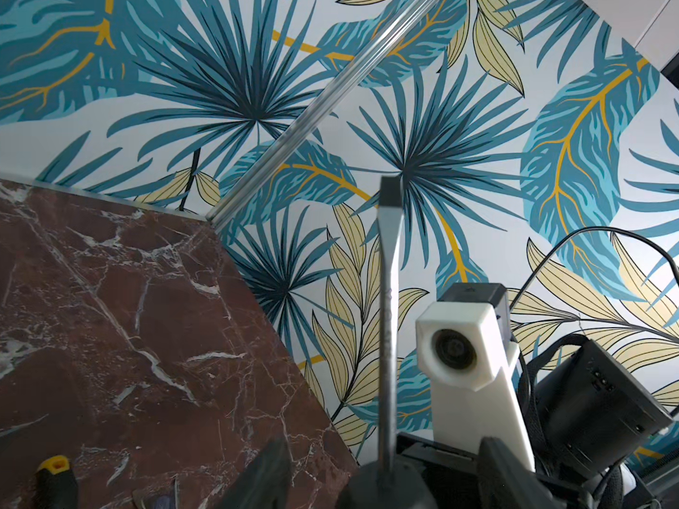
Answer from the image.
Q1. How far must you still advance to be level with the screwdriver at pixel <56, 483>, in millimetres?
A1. 119 millimetres

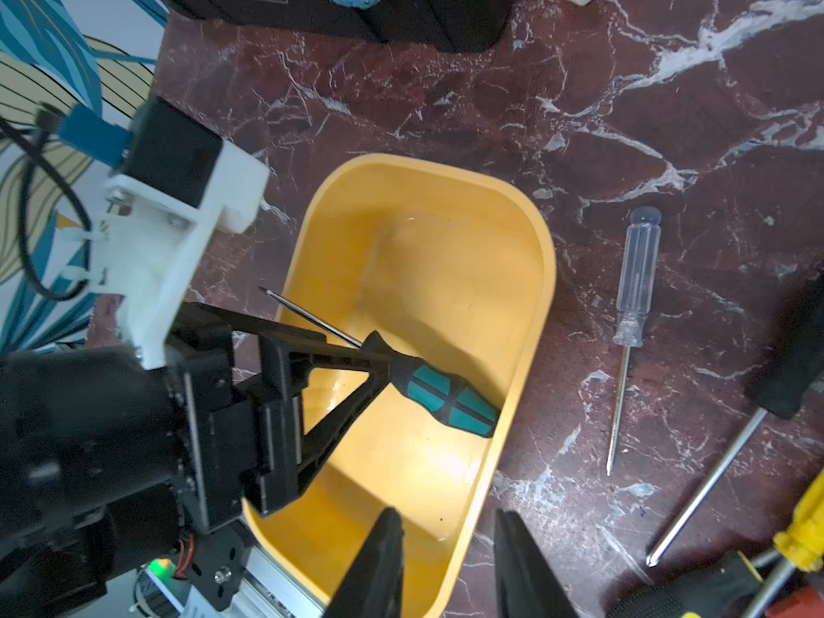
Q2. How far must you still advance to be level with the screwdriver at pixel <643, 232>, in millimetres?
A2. 145 millimetres

